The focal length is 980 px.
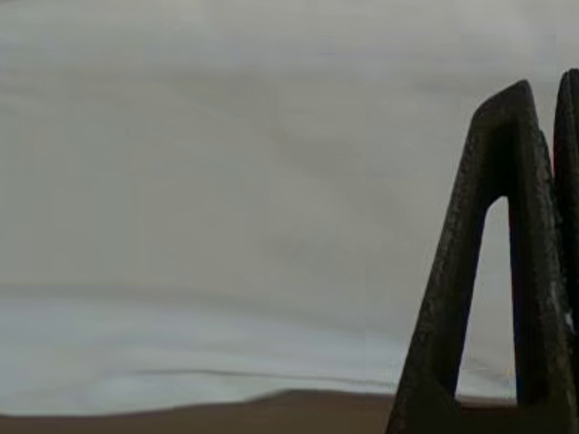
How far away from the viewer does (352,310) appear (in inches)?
21.57

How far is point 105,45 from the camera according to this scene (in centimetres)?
47.1

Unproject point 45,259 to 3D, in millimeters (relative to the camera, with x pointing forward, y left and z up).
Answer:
(592, 135, -23)

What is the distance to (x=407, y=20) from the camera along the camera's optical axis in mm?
430

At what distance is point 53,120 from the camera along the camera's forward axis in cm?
50.9

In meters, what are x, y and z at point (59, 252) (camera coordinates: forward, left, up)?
(0.585, 0.126, -0.019)

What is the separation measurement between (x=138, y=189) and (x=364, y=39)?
16.0 centimetres

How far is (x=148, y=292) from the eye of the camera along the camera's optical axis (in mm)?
591

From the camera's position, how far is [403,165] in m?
0.467

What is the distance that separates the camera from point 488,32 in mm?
420

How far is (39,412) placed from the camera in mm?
612

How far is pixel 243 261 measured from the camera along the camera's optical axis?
1.811ft

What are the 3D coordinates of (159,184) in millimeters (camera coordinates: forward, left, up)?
(526, 65, 17)
